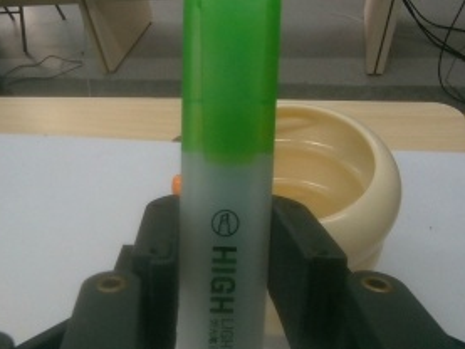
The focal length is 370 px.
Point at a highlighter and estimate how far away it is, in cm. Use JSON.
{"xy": [232, 26], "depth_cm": 7.9}
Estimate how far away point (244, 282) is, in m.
0.089
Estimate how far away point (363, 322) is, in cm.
6.1
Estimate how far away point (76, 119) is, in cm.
42.6
